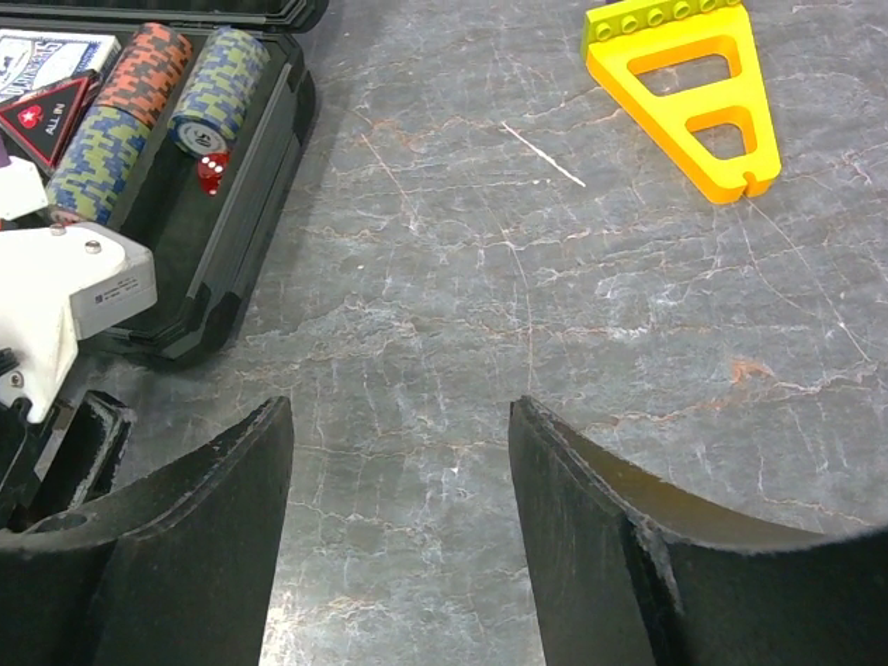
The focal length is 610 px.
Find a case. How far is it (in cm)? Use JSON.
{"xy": [204, 232], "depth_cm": 31.1}
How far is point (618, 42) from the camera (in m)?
0.368
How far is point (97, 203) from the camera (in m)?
0.317
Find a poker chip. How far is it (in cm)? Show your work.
Position in the image: (232, 59)
Edges: (191, 154), (246, 34)
Size in the image = √((246 − 191)² + (154 − 34)²) = 132 px
Physical size ≈ 7.6 cm
Depth = focal length × physical size ÷ size in the image = 610 × 7.6 ÷ 132 = 35.1 cm
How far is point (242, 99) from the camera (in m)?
0.339
